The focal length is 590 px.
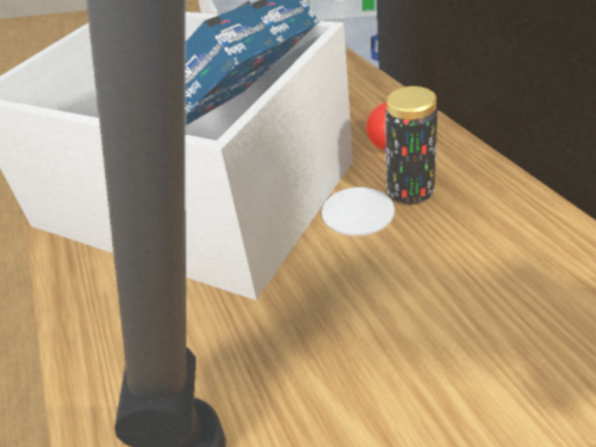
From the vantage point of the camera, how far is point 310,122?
28.77 inches

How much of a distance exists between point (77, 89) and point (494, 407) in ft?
2.337

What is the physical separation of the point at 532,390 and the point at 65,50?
0.746m

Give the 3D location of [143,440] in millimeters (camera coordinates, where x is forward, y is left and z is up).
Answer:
(486, 129, -180)

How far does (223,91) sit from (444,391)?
0.424 meters

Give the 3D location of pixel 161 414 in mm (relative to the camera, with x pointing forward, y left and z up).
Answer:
(463, 108, -151)

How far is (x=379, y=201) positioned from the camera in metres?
0.813

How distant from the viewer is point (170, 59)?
0.290 meters

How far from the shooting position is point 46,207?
0.807m

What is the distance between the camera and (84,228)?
79.4cm

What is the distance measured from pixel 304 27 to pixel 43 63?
37.8 centimetres

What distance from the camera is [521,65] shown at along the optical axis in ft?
3.297

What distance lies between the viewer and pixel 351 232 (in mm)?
773

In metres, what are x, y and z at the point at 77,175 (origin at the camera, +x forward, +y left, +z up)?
(0.715, 0.276, 0.059)

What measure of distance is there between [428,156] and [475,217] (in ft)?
0.336

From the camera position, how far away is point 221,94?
72.2 cm

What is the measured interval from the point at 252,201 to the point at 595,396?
384 millimetres

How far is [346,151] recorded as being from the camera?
2.842 ft
